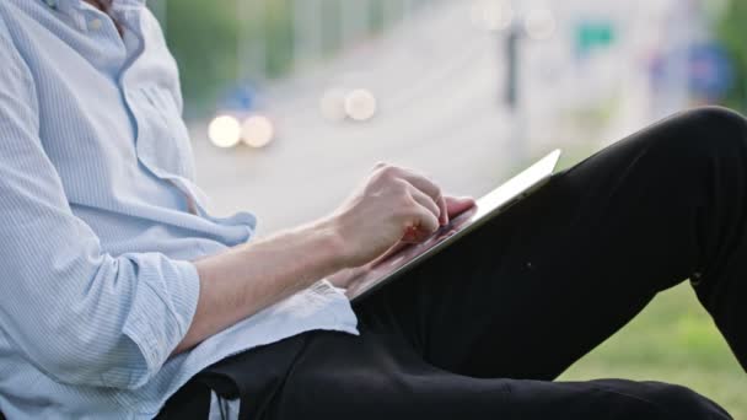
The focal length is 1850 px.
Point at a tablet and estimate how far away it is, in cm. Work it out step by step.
Pixel: (452, 229)
Opposite edges: (349, 295), (558, 157)
Size in pixels = sqrt((558 - 349)^2 + (295 - 157)^2) = 250 px
Real size ≈ 24.8 cm
Depth = focal length * real size / size in pixels = 1850 * 24.8 / 250 = 183.5 cm
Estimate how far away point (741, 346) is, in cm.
178.1
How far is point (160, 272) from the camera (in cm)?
163.6
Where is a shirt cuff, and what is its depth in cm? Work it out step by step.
Pixel: (161, 310)
Opposite edges: (144, 383), (172, 260)
Size in pixels = sqrt((172 - 144)^2 + (383 - 260)^2) = 126 px
Real size ≈ 11.1 cm
Depth = focal length * real size / size in pixels = 1850 * 11.1 / 126 = 163.0 cm
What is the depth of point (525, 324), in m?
1.807
